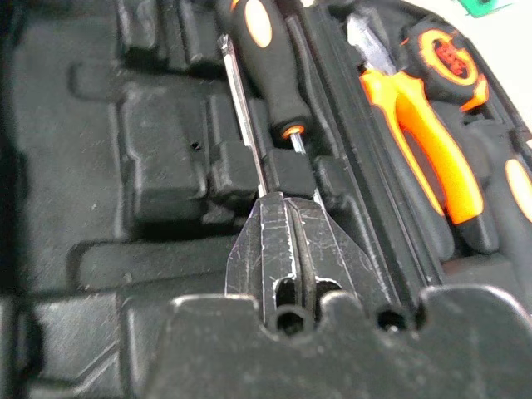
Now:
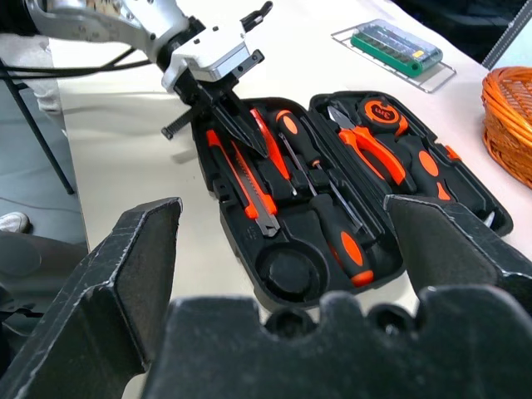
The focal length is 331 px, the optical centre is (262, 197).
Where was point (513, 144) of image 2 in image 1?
out of view
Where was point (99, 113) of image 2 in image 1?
out of view
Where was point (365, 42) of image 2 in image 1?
out of view
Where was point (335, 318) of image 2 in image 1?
on the gripper
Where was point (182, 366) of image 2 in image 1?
on the gripper
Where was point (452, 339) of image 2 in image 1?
on the gripper
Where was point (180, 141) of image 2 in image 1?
out of view
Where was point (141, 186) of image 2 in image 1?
out of view
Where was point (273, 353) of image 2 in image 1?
on the gripper
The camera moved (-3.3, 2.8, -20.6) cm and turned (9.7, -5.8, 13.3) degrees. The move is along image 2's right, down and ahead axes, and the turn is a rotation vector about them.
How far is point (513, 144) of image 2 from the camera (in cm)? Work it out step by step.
Match in image 1: out of view, so can't triangulate
Estimated depth ≈ 38.5 cm
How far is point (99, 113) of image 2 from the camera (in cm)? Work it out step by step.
Match in image 1: out of view, so can't triangulate
Estimated depth ≈ 35.1 cm
